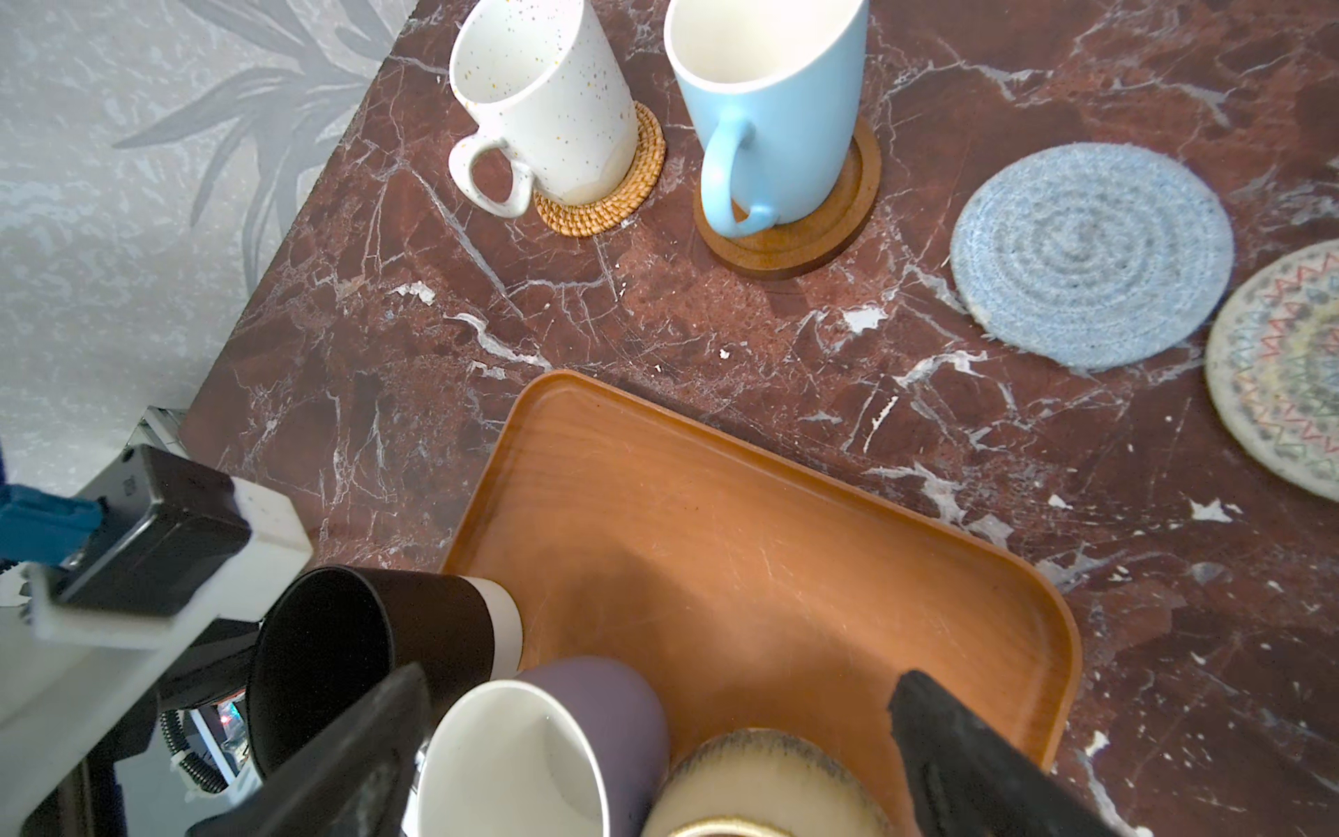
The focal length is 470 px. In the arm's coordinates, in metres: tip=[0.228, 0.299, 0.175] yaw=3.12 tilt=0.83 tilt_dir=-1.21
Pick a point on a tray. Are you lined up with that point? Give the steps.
Tray: pixel (724, 543)
Where the gripper would land, going straight down: (766, 618)
Offset right in the picture ≈ -0.020 m
Offset up in the picture ≈ 0.035 m
Picture right, in the arm's axes = (cos(yaw), sin(yaw)) = (cos(3.12), sin(3.12)) = (-1.000, 0.022)
Picture up, in the arm's axes = (-sin(yaw), cos(yaw)) = (-0.022, -1.000)
Move = offset right * picture right + offset up * picture up = -0.020 * (-1.000, 0.022) + 0.035 * (-0.022, -1.000) = (0.019, -0.035) m
New position = tip + move = (0.228, 0.299) + (0.019, -0.035) = (0.247, 0.264) m
Length of the move = sqrt(0.019^2 + (-0.035)^2) = 0.040 m
Lined up (within 0.02 m)? 0.040 >= 0.02, so no
